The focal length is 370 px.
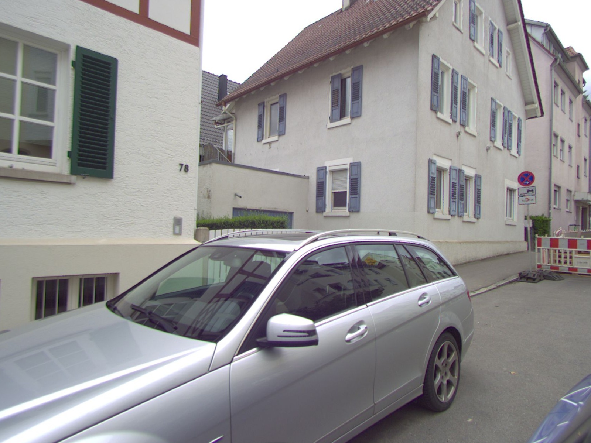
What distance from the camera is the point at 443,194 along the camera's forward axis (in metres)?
11.8

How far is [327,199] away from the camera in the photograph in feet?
41.4

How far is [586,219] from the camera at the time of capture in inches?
1123

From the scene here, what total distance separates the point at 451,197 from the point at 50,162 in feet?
35.6

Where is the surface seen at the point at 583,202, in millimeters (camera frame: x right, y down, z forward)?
(19505, -1260, 25892)

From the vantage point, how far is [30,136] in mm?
4448

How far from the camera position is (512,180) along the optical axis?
15.8 meters

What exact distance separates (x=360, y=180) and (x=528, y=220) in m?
11.6

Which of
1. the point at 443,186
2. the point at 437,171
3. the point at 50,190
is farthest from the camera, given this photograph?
the point at 443,186

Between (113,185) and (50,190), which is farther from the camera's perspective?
(113,185)

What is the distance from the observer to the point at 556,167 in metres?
21.0

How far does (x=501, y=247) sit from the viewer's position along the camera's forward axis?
47.3 ft

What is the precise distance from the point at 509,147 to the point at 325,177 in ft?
27.4

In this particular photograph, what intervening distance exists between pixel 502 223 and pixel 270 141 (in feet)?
31.9

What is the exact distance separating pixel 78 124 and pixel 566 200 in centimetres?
2604

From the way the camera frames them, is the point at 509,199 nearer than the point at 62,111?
No

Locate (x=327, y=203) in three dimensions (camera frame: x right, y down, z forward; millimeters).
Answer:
(1087, -580, 12601)

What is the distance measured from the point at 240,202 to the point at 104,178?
253 inches

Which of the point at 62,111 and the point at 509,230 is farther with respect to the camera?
the point at 509,230

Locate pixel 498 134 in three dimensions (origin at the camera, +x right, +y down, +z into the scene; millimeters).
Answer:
(8150, -3367, 15167)

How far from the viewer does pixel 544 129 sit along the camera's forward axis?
20.5 m

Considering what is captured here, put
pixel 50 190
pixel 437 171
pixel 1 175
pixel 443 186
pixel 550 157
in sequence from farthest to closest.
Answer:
pixel 550 157, pixel 443 186, pixel 437 171, pixel 50 190, pixel 1 175

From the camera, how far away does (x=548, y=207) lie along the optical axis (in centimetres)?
2027
